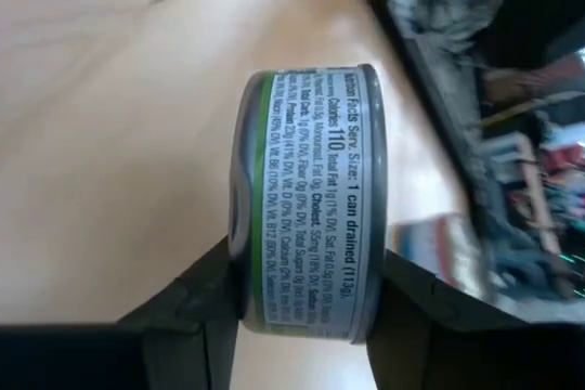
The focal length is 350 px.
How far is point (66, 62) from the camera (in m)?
0.12
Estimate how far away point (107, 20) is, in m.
0.14
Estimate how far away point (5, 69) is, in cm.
10.9
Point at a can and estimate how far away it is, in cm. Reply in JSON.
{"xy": [308, 173], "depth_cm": 7.9}
